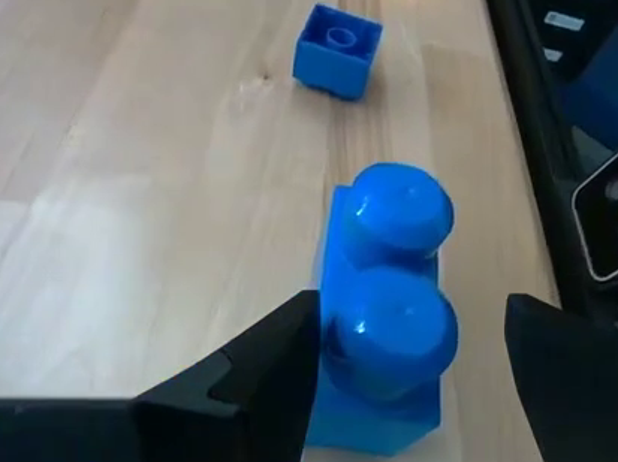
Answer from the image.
depth of the black frame rail: 22.2 cm
breadth of the small blue cube: 3.3 cm
the black frame rail seen at (x=539, y=183) ↔ the blue two-stud brick seen at (x=383, y=310) distance: 15.1 cm
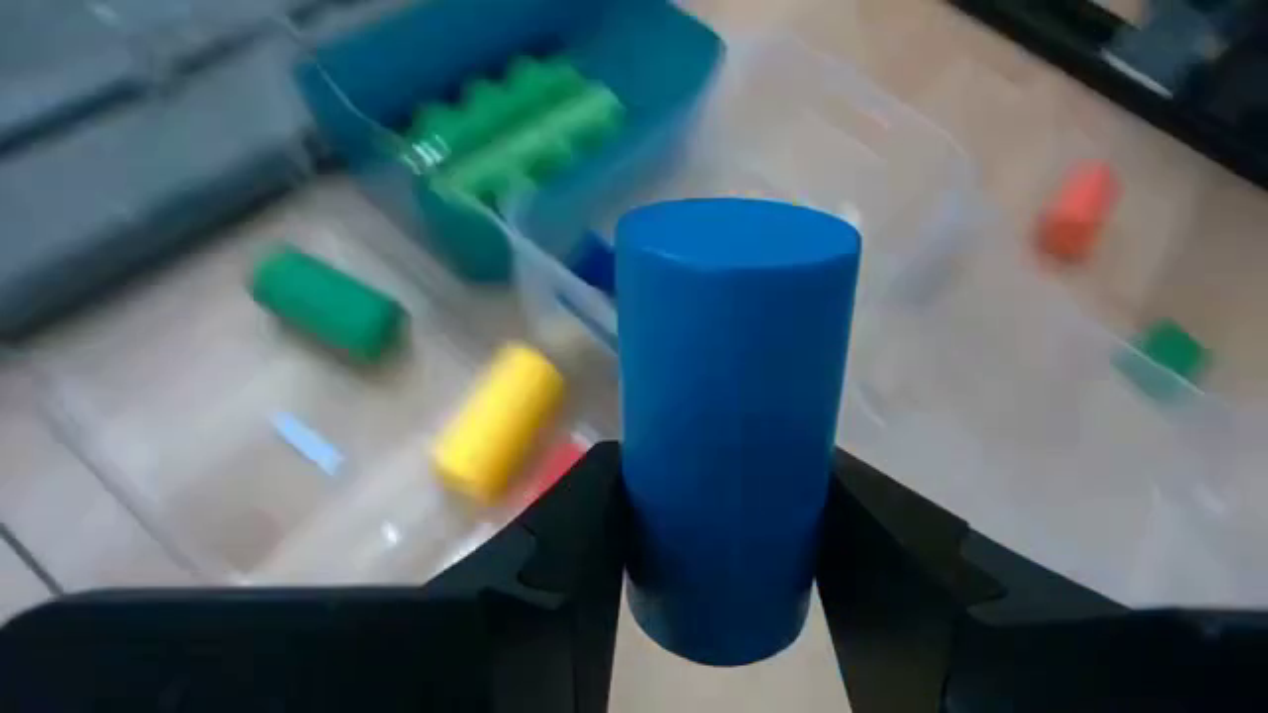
depth of the blue cylinder block: 7.4 cm
breadth of the green cylinder: 3.4 cm
the green cylinder seen at (x=327, y=304) ↔ the blue cylinder block seen at (x=738, y=399) distance: 24.9 cm
